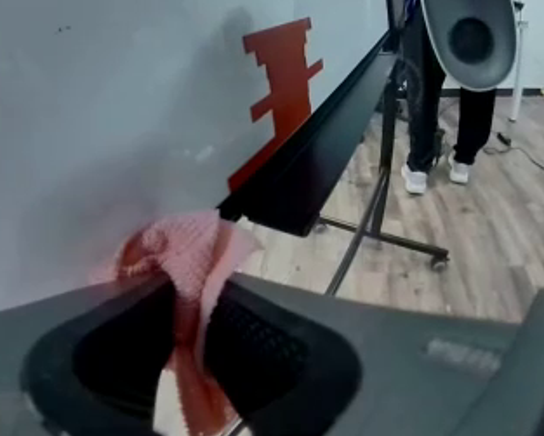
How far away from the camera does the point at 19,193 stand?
2.45 inches

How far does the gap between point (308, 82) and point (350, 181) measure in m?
1.444

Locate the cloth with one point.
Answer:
(192,257)

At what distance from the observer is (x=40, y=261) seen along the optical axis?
0.248 ft

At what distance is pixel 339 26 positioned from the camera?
27.1cm

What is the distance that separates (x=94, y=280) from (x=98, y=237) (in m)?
0.026

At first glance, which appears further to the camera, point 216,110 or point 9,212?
point 216,110

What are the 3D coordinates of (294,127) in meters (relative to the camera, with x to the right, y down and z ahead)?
(0.021, -0.072, 0.211)

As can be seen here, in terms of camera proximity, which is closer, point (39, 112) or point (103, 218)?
point (39, 112)

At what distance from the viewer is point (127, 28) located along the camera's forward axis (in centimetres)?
7.3

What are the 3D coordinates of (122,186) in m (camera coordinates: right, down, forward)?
(-0.060, -0.010, 0.096)

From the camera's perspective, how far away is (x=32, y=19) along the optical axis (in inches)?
1.71

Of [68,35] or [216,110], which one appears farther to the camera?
[216,110]

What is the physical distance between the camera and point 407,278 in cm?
111.2

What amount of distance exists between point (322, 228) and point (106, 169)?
1.249 meters

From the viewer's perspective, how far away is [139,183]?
103 mm

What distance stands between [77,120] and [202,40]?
7.5cm

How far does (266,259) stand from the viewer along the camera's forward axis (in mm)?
1171
